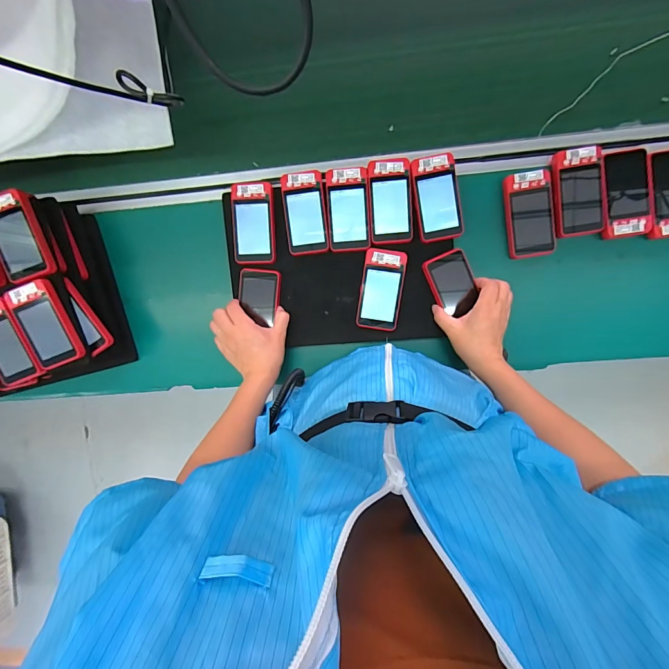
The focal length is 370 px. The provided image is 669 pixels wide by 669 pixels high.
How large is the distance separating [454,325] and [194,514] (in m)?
0.42

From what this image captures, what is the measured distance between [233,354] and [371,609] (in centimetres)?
41.5

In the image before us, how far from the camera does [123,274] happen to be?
636mm

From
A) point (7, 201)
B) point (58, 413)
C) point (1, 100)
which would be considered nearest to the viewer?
point (1, 100)

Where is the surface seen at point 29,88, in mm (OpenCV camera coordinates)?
(-331, -267, 407)

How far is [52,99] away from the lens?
39.8 centimetres

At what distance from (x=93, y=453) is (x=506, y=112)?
176.7cm

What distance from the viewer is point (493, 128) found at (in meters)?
0.55

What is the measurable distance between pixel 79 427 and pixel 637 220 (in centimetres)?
181.8

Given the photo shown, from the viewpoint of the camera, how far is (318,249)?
0.58 m

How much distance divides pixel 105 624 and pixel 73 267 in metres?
0.55

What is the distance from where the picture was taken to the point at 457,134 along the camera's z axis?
0.56m

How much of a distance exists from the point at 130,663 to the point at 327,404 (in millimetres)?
257

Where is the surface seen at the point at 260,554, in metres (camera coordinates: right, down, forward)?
(-0.044, 0.132, 0.224)

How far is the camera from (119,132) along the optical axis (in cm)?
48.2

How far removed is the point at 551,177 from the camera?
1.774ft

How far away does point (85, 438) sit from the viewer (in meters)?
1.50

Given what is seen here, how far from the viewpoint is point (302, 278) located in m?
0.59

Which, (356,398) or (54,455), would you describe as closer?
(356,398)

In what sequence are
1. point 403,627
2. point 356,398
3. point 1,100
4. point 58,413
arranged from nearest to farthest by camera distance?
point 403,627, point 356,398, point 1,100, point 58,413

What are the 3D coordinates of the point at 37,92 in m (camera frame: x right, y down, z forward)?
(-0.321, -0.262, 0.405)

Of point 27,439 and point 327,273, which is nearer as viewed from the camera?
point 327,273

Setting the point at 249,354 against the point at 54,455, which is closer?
the point at 249,354
